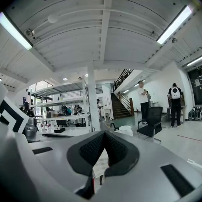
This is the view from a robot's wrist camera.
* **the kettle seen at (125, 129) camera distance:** 0.55 metres
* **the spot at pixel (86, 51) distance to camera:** 1.50 metres
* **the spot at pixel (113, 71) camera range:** 6.99 metres
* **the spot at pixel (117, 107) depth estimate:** 4.05 metres
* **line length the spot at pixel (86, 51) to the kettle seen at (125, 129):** 2.16 metres
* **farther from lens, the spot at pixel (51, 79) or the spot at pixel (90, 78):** The spot at pixel (51, 79)
